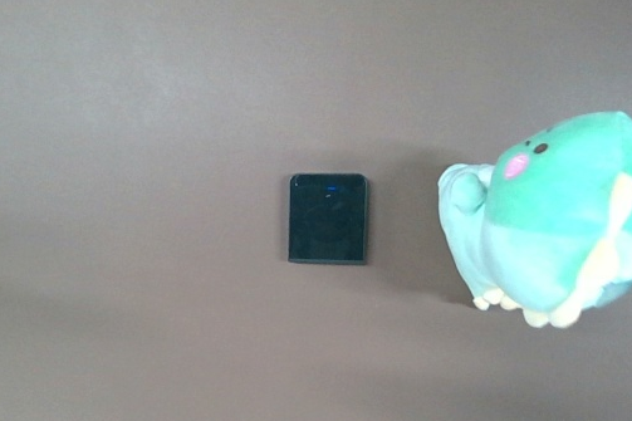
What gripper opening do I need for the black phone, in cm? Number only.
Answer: 7.2
